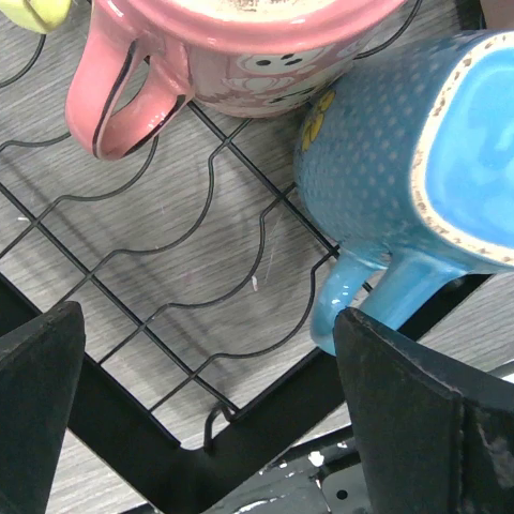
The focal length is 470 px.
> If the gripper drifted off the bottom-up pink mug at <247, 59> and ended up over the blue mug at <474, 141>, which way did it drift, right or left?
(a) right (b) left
(a) right
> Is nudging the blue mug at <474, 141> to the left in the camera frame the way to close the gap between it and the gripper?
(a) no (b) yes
(b) yes
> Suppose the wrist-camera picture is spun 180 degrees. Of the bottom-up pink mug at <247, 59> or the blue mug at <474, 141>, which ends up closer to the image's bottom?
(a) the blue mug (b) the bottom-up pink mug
(b) the bottom-up pink mug
